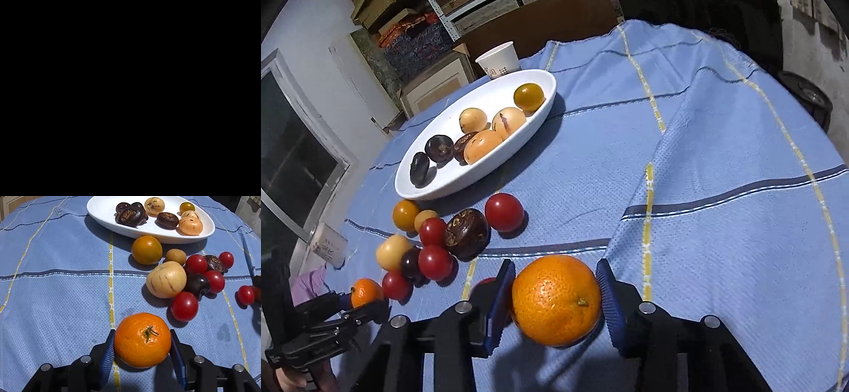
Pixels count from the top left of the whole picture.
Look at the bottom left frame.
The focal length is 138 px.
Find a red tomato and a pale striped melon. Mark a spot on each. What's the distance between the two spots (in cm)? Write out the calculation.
Red tomato: pixel (246, 294), depth ≈ 16.0 cm
Pale striped melon: pixel (166, 279), depth ≈ 12.4 cm
Difference across the image ≈ 13.1 cm
Depth difference = 16.0 - 12.4 = 3.6 cm
Distance = √(difference across the image² + depth difference²) = √(13.1² + 3.6²) = 13.6 cm
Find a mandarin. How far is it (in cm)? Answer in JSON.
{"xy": [140, 346], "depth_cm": 8.9}
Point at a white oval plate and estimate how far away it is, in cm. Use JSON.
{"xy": [104, 204], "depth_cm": 23.7}
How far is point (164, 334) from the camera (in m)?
0.097
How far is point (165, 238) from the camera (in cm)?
16.3
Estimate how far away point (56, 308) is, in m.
0.129
